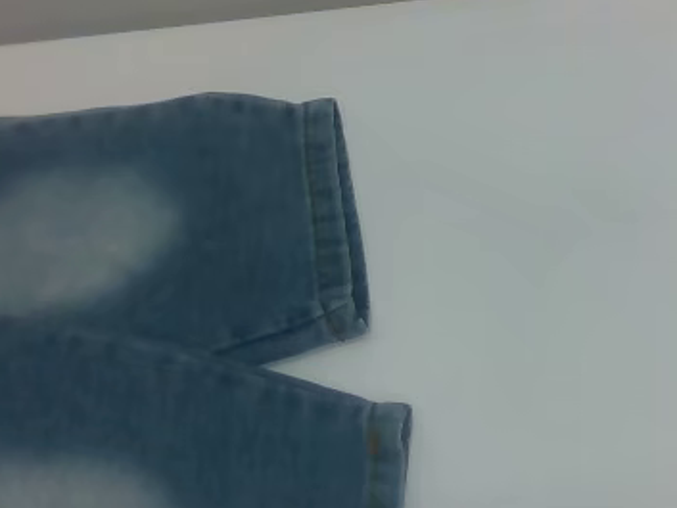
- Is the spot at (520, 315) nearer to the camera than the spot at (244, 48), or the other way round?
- the spot at (520, 315)
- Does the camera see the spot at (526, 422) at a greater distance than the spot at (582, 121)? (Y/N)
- N
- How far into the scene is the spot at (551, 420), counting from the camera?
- 511 mm
